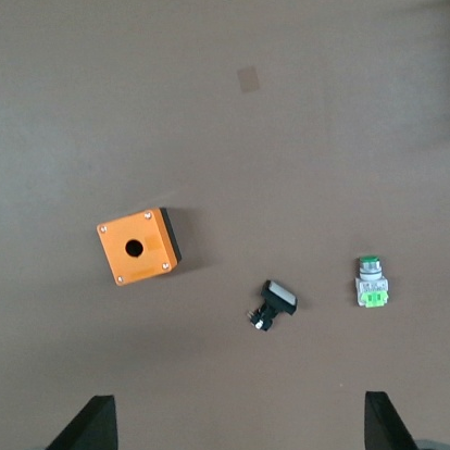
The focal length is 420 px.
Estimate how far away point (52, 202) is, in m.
0.556
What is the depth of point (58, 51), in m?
0.526
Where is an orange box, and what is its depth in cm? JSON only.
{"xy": [139, 241], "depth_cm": 50.1}
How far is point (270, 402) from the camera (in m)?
0.602
